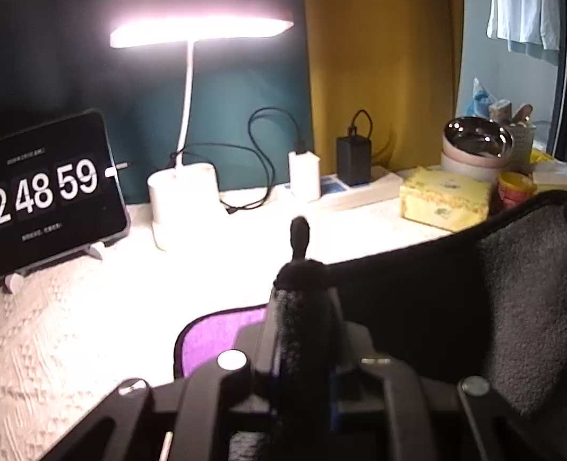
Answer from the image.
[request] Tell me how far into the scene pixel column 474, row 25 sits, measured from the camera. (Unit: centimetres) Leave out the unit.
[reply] 170.0
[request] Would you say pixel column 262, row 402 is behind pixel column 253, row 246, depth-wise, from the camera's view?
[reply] No.
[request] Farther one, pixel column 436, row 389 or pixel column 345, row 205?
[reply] pixel column 345, row 205
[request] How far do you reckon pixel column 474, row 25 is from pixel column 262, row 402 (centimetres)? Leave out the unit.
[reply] 261.4
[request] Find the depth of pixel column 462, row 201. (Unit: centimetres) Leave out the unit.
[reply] 35.8
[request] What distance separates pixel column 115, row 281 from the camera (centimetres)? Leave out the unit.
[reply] 33.0
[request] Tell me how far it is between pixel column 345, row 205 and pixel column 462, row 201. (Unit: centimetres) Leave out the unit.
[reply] 16.1
